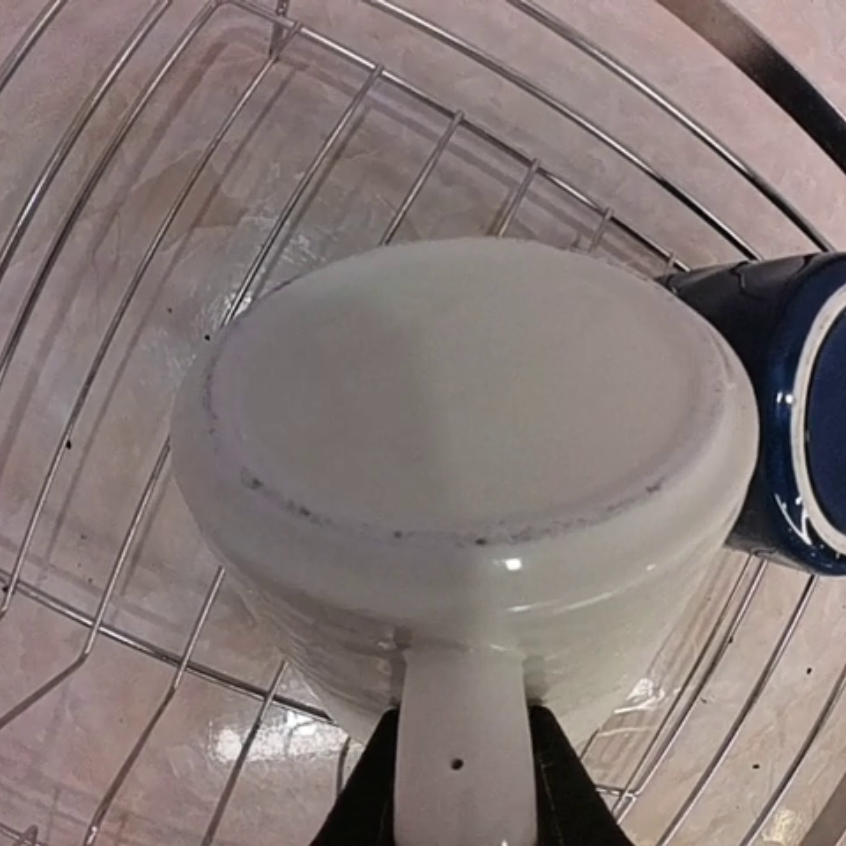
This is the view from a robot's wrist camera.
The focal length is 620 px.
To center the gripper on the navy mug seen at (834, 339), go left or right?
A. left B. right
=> B. right
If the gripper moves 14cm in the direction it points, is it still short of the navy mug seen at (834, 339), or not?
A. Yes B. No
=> B. No
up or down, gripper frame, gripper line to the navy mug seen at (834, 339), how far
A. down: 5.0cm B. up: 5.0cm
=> B. up: 5.0cm
